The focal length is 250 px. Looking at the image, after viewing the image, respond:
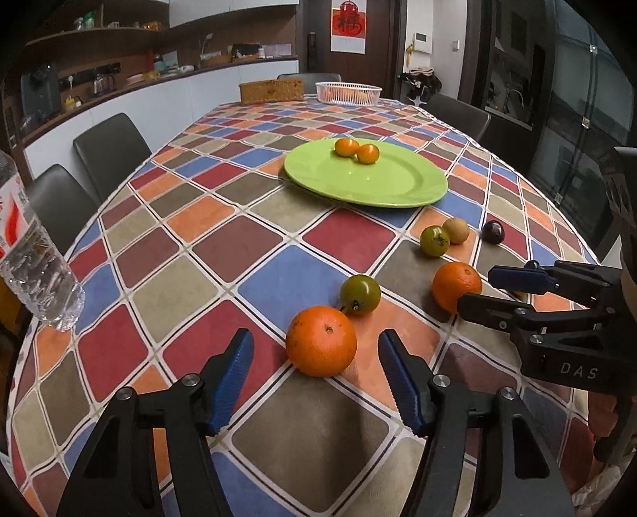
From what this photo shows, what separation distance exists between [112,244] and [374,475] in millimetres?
339

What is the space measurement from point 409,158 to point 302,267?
0.884 feet

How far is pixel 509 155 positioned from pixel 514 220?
238.3 centimetres

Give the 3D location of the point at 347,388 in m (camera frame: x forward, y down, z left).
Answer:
(0.132, 0.070, -0.019)

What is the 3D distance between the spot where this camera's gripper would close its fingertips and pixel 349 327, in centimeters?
1.9

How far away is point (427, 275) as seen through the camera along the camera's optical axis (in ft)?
0.63

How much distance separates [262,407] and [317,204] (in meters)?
0.20

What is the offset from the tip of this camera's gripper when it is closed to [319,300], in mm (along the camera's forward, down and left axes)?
(44, -13, -3)

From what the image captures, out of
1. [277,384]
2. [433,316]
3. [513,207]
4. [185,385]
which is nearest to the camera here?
[185,385]

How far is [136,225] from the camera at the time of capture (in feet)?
0.80

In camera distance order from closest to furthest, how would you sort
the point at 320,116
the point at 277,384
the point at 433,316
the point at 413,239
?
the point at 277,384 < the point at 433,316 < the point at 413,239 < the point at 320,116

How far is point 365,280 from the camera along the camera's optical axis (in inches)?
6.19

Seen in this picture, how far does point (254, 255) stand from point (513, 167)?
2.80m

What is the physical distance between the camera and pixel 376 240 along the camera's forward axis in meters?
0.22

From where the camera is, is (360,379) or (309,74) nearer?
(360,379)

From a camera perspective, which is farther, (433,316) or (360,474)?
(433,316)

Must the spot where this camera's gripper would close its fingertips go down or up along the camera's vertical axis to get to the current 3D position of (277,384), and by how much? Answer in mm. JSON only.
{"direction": "down", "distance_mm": 33}

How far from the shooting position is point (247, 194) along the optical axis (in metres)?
0.28

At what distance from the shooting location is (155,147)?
1.06m

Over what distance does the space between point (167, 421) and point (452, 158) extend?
55.0 cm

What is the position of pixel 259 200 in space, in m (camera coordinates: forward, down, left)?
(0.266, -0.079, 0.064)

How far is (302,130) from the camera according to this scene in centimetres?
46.9

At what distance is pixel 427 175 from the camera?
29.4cm

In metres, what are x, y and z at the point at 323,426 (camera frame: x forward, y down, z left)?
(0.116, 0.086, -0.004)

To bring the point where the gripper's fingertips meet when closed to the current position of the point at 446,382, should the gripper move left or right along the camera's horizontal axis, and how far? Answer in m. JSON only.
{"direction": "right", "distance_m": 0.046}

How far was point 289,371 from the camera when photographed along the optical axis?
13.9 centimetres

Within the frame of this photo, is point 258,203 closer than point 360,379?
No
